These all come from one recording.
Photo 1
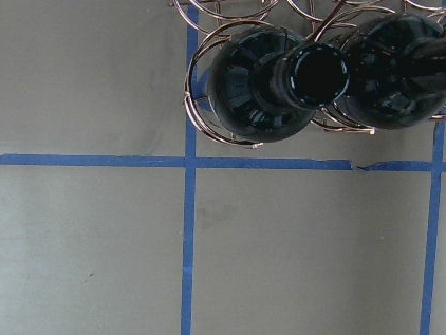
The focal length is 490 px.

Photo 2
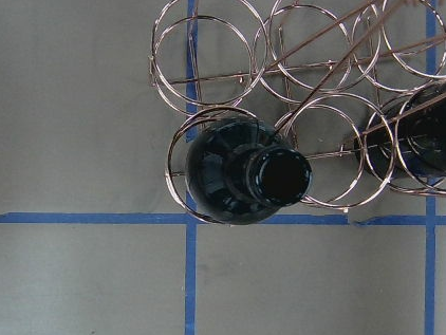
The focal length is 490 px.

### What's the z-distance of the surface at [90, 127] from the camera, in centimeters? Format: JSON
{"estimate_cm": 45.9}

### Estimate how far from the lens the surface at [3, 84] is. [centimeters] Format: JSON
{"estimate_cm": 45.0}

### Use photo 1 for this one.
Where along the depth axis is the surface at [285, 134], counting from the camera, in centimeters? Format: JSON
{"estimate_cm": 30.2}

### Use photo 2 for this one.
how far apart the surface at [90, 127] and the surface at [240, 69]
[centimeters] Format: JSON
{"estimate_cm": 15.5}

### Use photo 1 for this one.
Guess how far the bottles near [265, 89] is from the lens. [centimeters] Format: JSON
{"estimate_cm": 26.5}

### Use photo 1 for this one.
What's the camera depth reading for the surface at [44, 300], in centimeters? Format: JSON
{"estimate_cm": 45.2}

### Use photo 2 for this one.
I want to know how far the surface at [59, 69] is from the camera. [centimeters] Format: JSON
{"estimate_cm": 45.8}

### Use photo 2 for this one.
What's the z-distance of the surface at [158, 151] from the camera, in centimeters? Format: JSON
{"estimate_cm": 46.7}

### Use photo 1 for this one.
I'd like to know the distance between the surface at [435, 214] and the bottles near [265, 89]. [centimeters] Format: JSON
{"estimate_cm": 30.0}

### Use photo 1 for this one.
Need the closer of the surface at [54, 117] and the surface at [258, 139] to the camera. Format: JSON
{"estimate": "surface at [258, 139]"}

